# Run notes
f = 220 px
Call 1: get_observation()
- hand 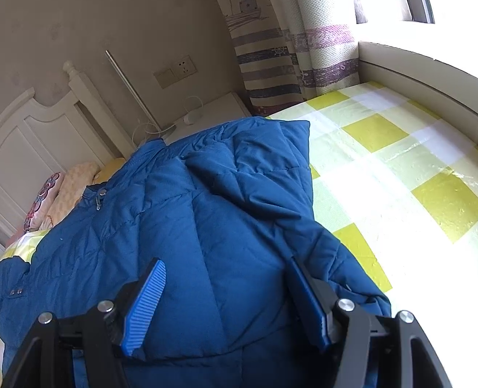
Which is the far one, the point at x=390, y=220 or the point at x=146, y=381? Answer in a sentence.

It would be the point at x=390, y=220.

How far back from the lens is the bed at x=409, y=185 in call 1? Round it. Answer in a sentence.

The camera is 5in from the bed at x=409, y=185 in call 1.

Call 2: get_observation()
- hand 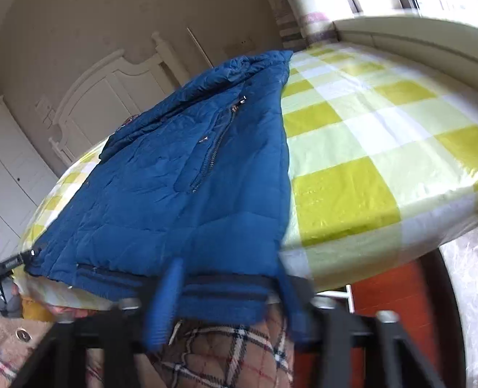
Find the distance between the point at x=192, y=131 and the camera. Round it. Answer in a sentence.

It's roughly 11in from the lens.

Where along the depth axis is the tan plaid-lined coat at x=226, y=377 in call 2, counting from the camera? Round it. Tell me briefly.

Around 7in.

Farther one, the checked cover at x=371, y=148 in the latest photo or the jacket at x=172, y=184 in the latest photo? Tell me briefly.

The jacket, by depth.

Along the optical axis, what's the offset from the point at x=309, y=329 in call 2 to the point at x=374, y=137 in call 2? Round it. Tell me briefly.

Around 3in, I think.

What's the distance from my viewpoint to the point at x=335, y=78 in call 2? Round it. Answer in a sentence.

Its depth is about 10in.

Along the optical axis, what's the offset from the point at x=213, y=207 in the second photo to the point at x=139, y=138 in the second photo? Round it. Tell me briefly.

11in, approximately.

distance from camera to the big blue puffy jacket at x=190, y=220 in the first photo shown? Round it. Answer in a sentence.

It's roughly 7in from the lens.

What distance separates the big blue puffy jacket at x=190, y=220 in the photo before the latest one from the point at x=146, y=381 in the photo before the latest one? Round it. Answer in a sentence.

The distance is about 5in.

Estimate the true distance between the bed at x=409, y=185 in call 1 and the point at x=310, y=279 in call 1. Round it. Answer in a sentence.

It comes to 5in.

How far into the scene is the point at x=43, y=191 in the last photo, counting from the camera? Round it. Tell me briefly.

Estimated at 66in.

